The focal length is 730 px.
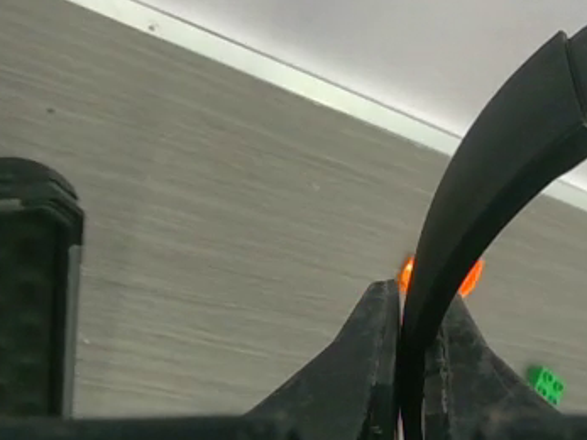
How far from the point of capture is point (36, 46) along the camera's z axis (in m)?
0.536

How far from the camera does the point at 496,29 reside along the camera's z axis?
1.729 ft

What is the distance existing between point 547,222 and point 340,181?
243mm

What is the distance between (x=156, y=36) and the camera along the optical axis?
0.575 metres

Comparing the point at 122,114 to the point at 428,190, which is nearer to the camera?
the point at 122,114

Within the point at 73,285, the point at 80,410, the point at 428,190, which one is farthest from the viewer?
the point at 428,190

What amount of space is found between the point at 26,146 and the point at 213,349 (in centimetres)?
18.8

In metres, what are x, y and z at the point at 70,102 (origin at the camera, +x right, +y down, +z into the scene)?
(-0.151, -0.082, 0.538)

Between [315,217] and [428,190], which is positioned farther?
[428,190]

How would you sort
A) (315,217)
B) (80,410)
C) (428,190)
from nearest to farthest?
(80,410) < (315,217) < (428,190)

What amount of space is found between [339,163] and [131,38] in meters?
0.189

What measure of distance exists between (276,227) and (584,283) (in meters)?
0.352

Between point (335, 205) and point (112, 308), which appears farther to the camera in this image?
point (335, 205)

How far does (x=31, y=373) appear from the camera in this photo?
1.286 feet

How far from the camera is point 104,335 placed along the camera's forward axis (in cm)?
51.8

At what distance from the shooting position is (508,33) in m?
0.530

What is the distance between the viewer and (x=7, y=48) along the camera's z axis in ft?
1.732

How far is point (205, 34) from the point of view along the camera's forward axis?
593mm

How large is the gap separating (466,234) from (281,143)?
20.31 inches

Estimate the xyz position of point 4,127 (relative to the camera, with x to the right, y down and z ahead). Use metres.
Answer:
(-0.185, -0.061, 0.516)

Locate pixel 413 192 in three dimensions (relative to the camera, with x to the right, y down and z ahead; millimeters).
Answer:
(110, -25, 655)

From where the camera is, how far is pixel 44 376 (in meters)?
0.393

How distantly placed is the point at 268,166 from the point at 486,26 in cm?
20.3
